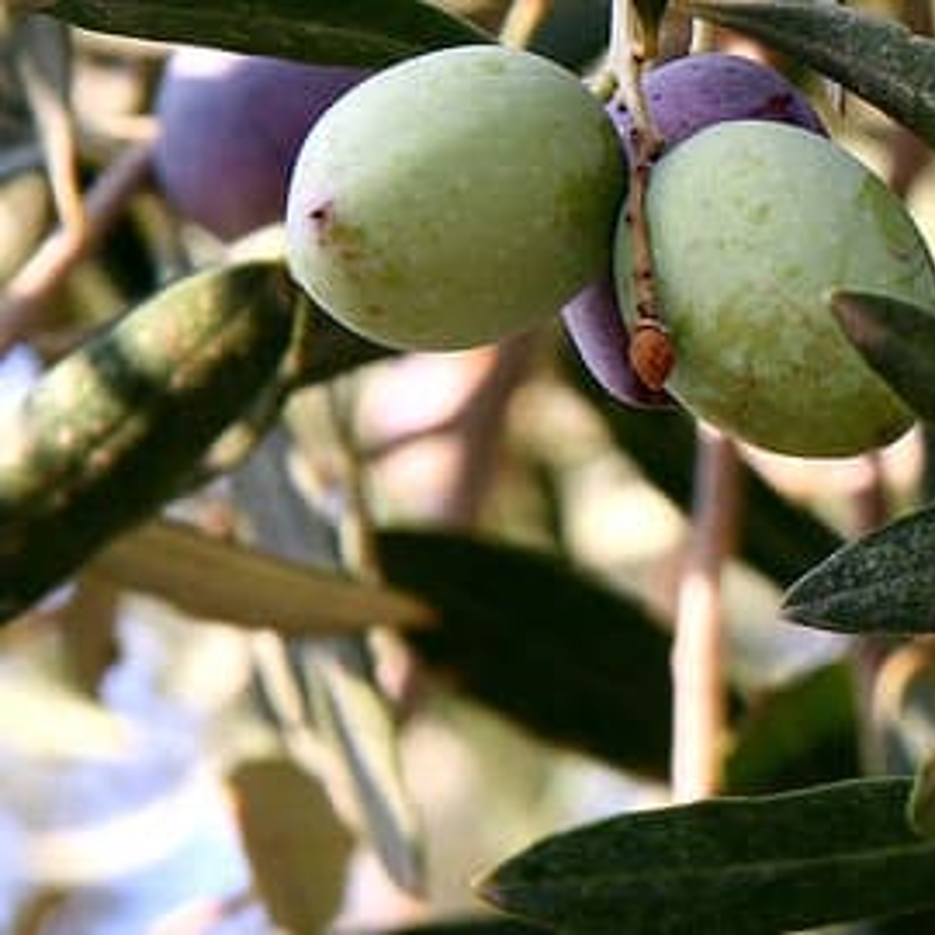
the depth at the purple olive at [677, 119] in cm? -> 36.5 cm
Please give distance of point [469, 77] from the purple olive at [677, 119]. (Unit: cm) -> 2.1 cm
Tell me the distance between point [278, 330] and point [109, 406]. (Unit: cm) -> 1.7 cm
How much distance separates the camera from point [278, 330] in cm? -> 48.5 cm
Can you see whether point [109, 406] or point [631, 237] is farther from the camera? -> Point [109, 406]
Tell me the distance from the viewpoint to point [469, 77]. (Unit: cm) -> 34.9 cm
